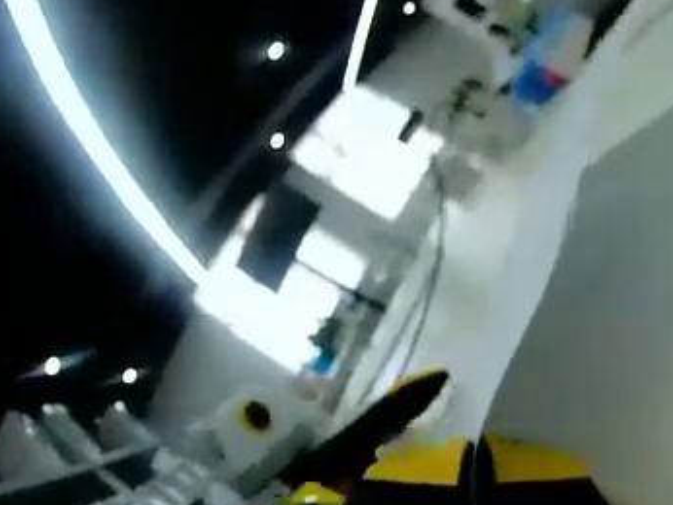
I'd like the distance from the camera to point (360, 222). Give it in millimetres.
4843 millimetres
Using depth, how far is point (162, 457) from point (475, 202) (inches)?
141.6 inches
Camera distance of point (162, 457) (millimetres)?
3114 millimetres
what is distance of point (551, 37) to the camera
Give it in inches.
16.3 inches
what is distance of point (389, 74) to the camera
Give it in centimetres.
530.0 centimetres
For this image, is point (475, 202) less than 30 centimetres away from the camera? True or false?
false
